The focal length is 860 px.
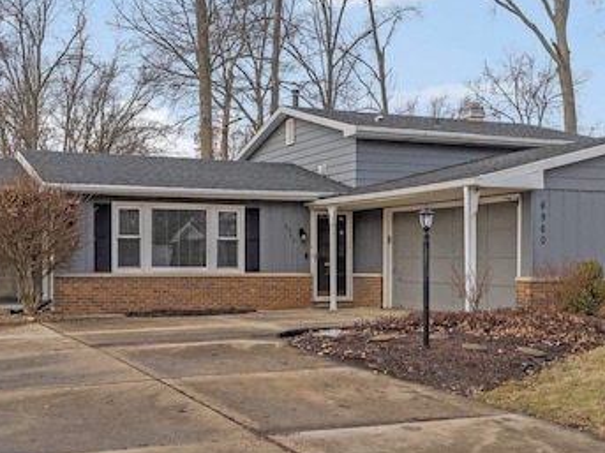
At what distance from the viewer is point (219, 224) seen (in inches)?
689

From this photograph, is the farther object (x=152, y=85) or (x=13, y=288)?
(x=152, y=85)

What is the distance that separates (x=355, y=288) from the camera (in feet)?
60.3

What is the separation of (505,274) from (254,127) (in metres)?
17.7

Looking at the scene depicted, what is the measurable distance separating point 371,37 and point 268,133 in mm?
10129

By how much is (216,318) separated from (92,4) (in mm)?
19706

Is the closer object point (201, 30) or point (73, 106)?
point (201, 30)

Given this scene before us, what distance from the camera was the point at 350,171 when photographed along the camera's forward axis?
18.4 metres

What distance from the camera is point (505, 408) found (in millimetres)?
7543

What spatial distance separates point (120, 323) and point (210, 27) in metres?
16.7

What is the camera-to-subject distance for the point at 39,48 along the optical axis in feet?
104

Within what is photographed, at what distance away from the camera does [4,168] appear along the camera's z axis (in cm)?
1810

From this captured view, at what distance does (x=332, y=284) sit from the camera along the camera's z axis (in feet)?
55.0

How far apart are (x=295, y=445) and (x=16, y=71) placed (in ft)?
93.2

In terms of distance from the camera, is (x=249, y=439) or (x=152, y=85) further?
(x=152, y=85)

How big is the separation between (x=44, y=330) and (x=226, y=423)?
7528 mm

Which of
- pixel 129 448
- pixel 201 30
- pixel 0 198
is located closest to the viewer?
pixel 129 448

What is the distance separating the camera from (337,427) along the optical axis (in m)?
6.72

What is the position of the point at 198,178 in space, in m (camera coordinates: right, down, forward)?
(-2.12, -0.98, 17.70)

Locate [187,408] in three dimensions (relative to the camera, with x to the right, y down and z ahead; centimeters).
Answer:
(-97, 155, 744)

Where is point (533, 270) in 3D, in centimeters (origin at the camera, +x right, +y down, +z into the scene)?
(359, 68, 1317)

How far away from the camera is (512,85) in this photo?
39.3 metres

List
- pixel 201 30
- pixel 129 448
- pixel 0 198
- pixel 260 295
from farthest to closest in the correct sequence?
1. pixel 201 30
2. pixel 260 295
3. pixel 0 198
4. pixel 129 448
